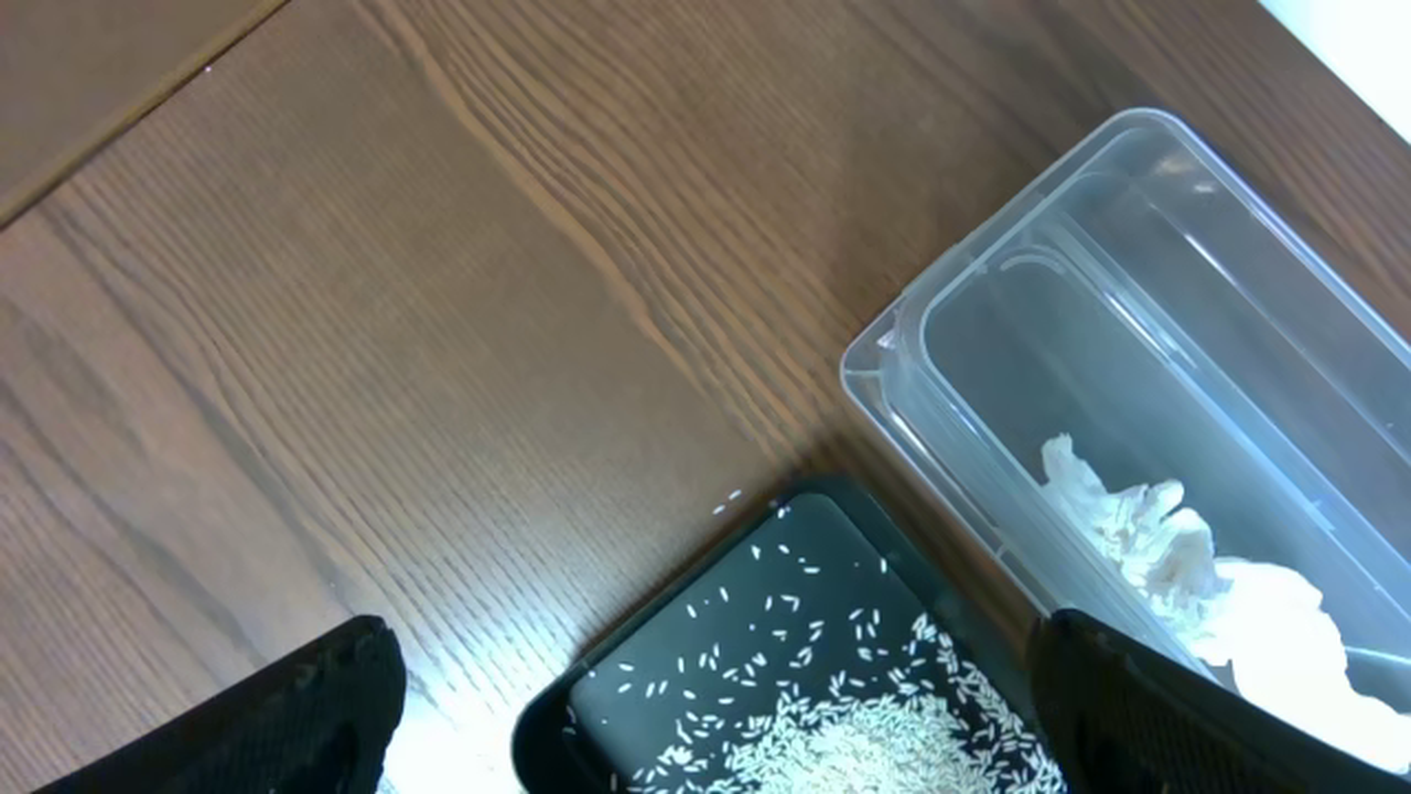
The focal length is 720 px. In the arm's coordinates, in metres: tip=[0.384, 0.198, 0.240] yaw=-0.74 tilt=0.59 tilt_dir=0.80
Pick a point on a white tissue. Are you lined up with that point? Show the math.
White tissue: at (1237, 605)
Going straight down, the gripper lands at: (696, 536)
Offset right in the image ≈ 0.227 m
Offset up in the image ≈ -0.025 m
Image right, in the arm's axes = (cos(yaw), sin(yaw)) = (cos(-0.74), sin(-0.74)) = (0.738, -0.674)
Image up, in the arm's axes = (-sin(yaw), cos(yaw)) = (0.674, 0.738)
Move = offset right * image right + offset up * image up = 0.227 * (0.738, -0.674) + (-0.025) * (0.674, 0.738) = (0.151, -0.171) m
New position = tip + move = (0.384, 0.198) + (0.151, -0.171) = (0.535, 0.027) m
Length of the move = sqrt(0.151^2 + (-0.171)^2) = 0.228 m
Lined up (within 0.02 m)? 0.228 >= 0.02, so no
